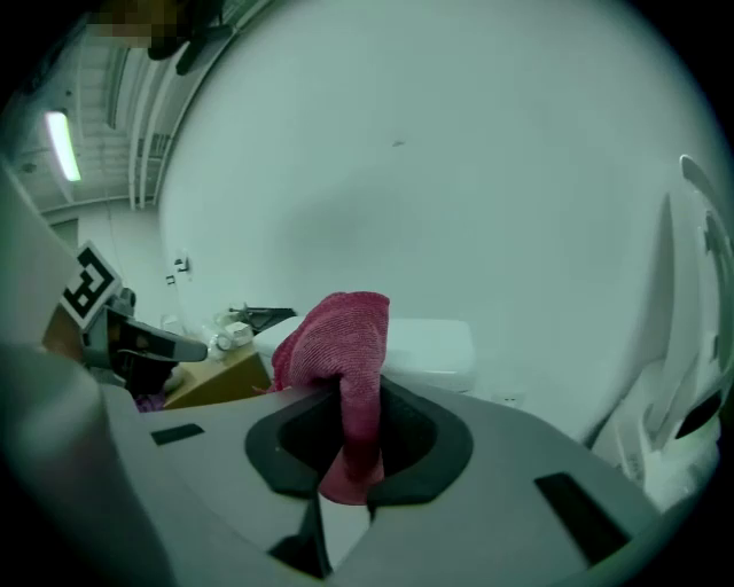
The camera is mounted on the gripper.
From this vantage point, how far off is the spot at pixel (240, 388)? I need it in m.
0.325
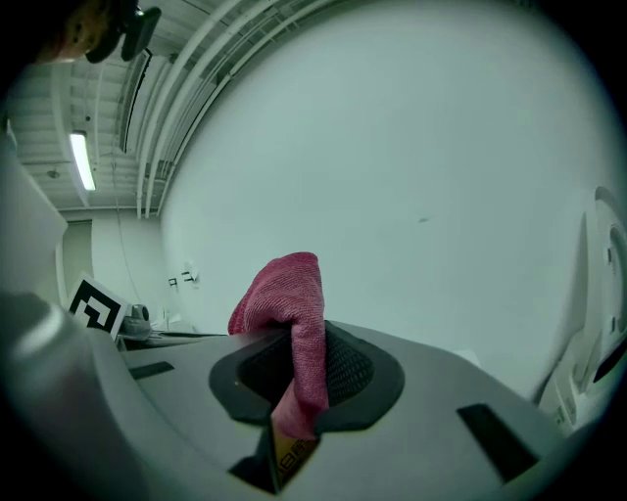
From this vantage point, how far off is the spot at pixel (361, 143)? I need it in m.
0.411
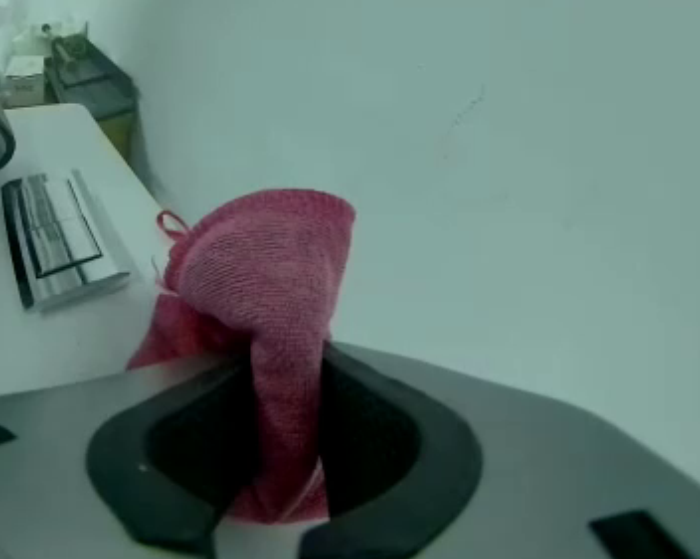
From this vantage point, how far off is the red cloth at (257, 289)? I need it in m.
0.092
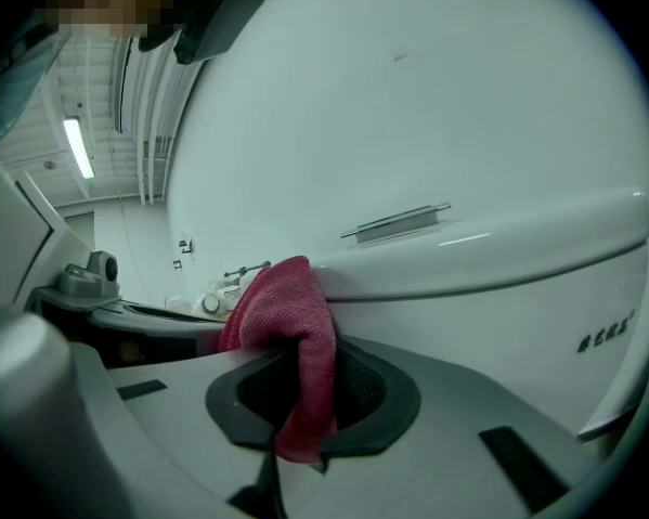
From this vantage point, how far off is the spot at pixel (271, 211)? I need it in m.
0.460
